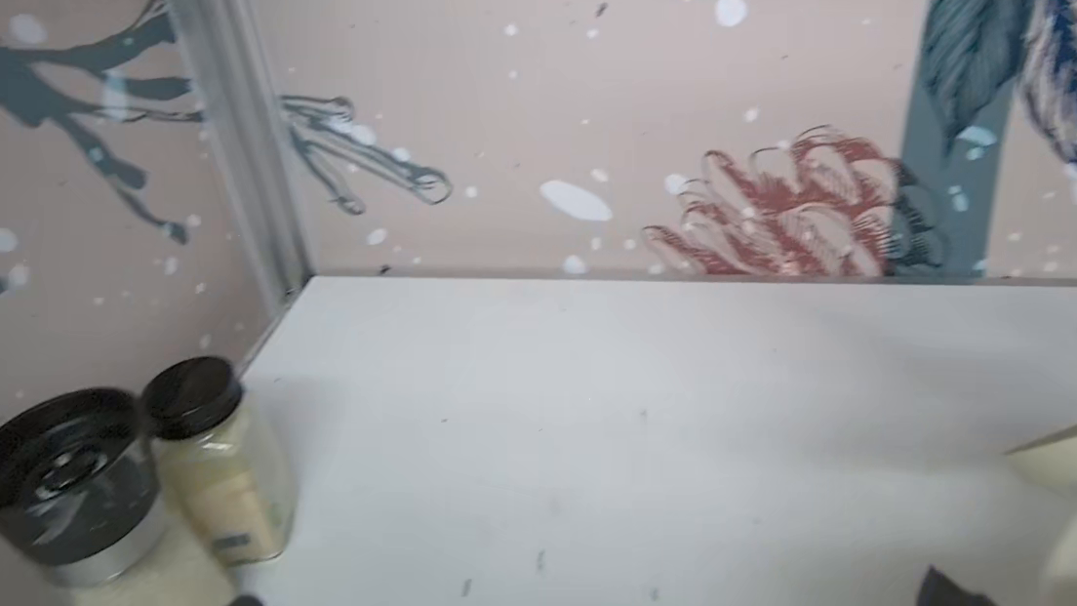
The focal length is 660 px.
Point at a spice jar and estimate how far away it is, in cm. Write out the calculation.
Location: (226, 480)
Opposite edges: (174, 364), (265, 558)
Span in pixels = √((265 - 174)² + (558 - 364)²) = 214 px
Real span ≈ 11.1 cm
Distance = focal length × real span / span in pixels = 660 × 11.1 / 214 = 34.2 cm
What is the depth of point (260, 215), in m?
0.575
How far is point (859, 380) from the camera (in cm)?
46.3
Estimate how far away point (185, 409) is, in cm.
31.1
